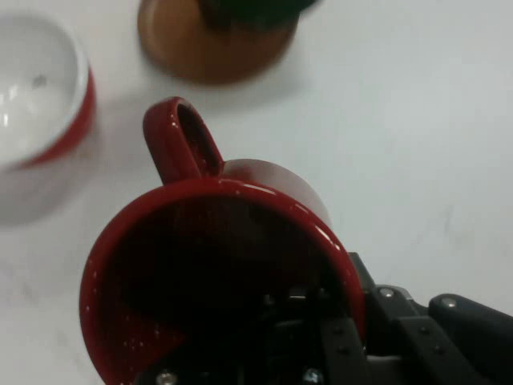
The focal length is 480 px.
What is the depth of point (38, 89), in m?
0.436
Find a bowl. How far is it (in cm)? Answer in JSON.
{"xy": [40, 89], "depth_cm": 43.6}
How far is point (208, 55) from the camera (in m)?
0.434
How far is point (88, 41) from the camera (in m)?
0.469
